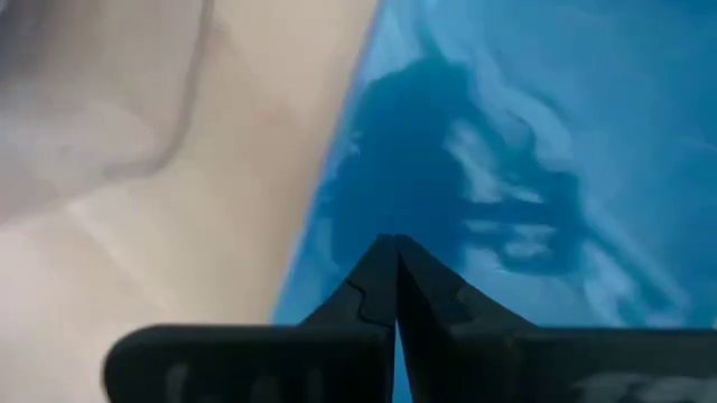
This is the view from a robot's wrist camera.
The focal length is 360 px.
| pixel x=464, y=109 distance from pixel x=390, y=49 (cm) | 3.1 |
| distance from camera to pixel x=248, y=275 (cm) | 13.5 |
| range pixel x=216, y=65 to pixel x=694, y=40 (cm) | 15.1 |
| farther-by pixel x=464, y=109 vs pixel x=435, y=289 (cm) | 4.5 |
